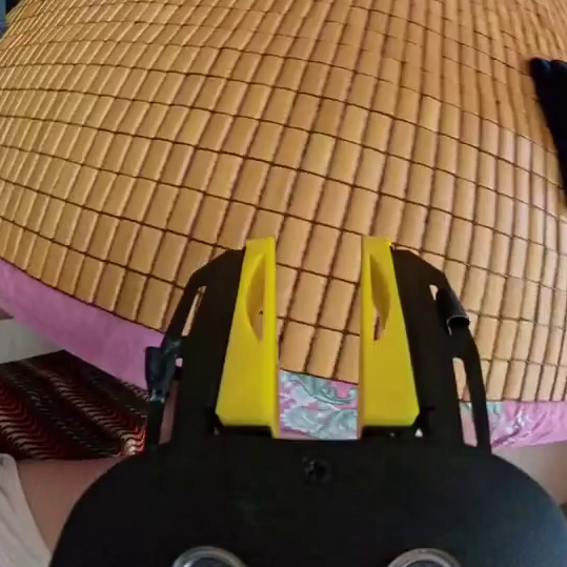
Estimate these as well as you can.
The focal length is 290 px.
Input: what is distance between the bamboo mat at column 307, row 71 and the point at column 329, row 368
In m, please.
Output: Roughly 0.318 meters.
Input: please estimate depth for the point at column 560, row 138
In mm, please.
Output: Around 247 millimeters.
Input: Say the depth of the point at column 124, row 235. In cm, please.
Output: I'd say 27.9 centimeters.
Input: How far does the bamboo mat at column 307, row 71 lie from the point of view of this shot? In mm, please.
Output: Depth: 276 millimeters.
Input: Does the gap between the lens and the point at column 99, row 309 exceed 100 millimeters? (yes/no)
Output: yes
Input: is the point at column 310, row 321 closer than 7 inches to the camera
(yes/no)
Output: no
